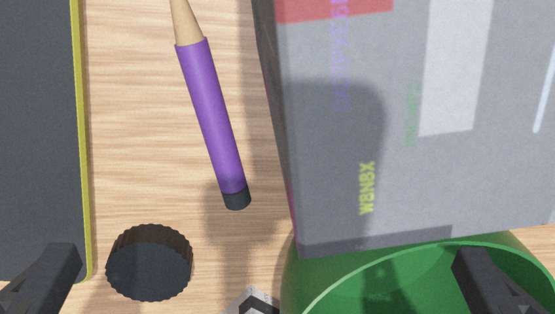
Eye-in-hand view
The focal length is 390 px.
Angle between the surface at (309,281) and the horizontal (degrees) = 89 deg
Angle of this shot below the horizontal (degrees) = 60 deg
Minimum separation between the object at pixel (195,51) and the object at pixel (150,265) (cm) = 3.0 centimeters
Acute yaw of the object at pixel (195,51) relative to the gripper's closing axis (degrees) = 78 deg
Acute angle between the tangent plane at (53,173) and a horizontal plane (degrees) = 0 deg
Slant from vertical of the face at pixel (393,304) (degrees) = 26 deg
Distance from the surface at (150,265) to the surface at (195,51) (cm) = 10.1 centimeters
